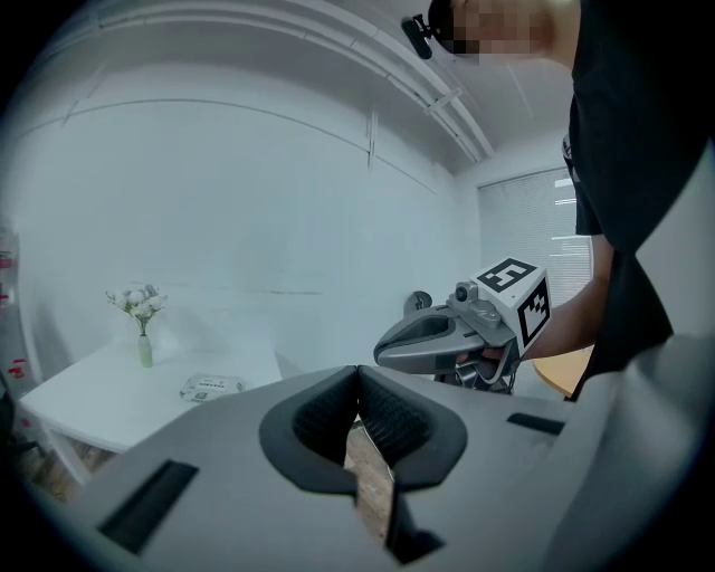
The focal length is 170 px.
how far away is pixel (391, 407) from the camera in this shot About 7.5 centimetres
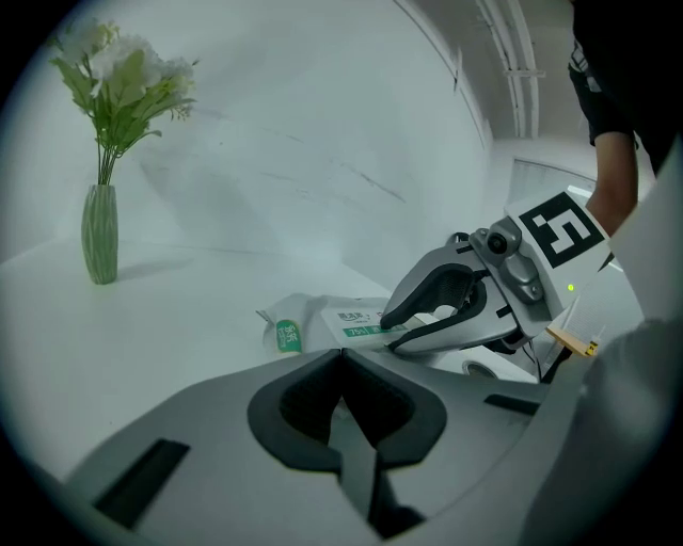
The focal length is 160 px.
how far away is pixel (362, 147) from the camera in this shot About 48.7 centimetres
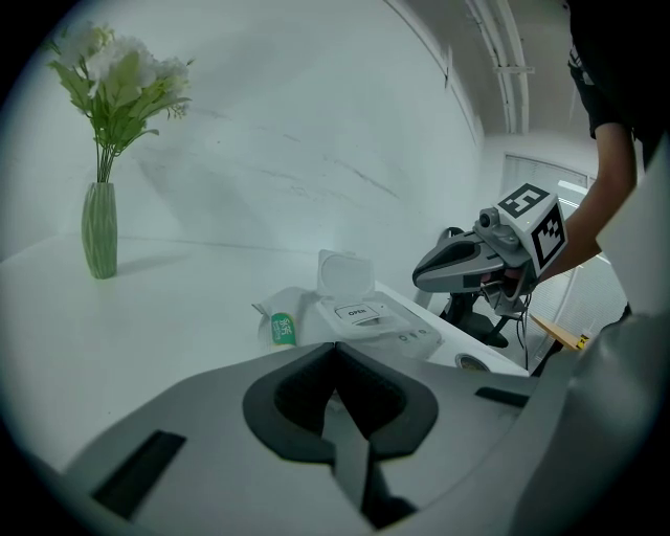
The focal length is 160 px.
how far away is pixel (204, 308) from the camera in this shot About 16.1 centimetres
